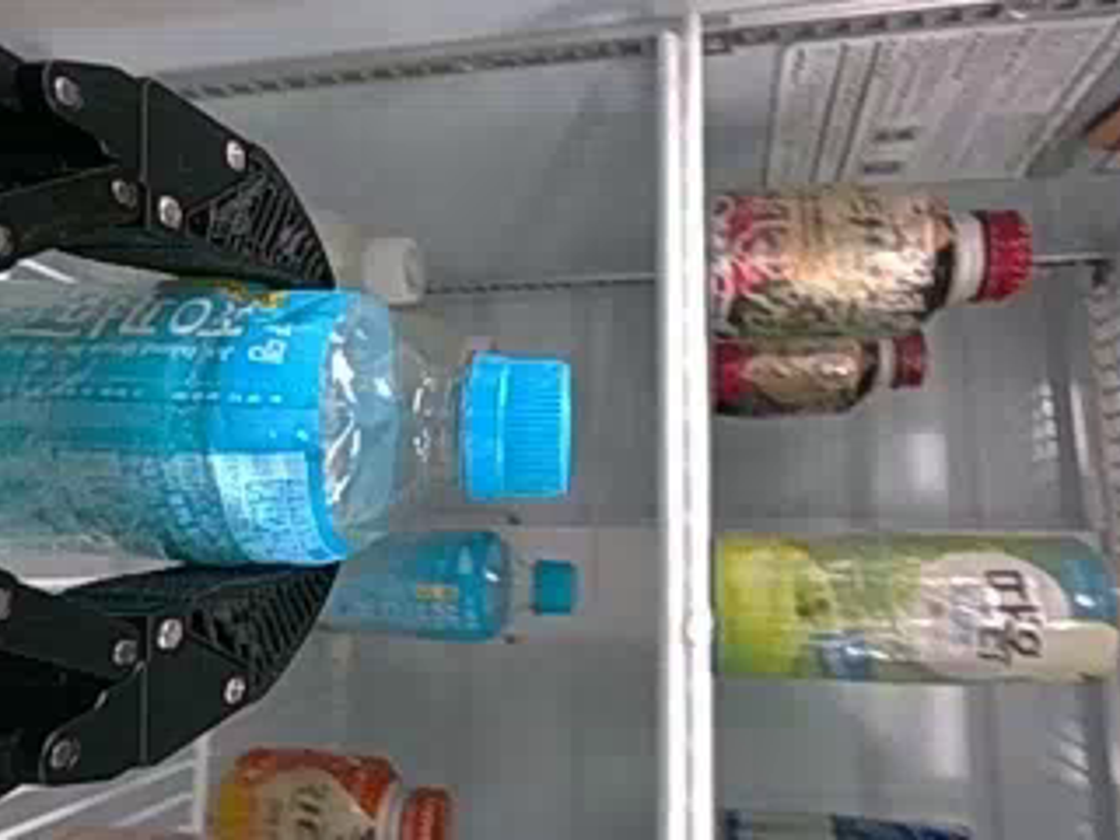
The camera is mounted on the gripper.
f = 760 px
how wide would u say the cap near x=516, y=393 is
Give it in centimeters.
2.4cm

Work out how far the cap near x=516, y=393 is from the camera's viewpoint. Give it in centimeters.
16.6cm

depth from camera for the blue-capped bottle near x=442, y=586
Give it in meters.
0.415m

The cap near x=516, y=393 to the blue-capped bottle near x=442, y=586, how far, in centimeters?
27.4cm

